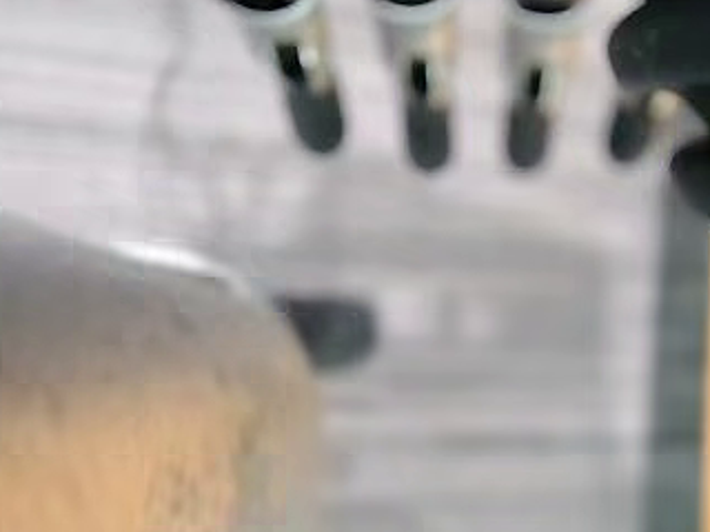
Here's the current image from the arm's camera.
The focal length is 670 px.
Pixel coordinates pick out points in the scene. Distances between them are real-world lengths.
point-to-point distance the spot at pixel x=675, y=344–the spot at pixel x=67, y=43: 57.6 cm
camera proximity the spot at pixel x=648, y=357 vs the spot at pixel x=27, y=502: The spot at pixel x=27, y=502
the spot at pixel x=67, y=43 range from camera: 54.4 cm
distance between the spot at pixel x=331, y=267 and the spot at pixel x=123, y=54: 22.4 cm
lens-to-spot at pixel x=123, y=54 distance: 54.8 cm
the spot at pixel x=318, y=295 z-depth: 55.8 cm
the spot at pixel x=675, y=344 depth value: 60.8 cm
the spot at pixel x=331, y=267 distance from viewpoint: 56.1 cm
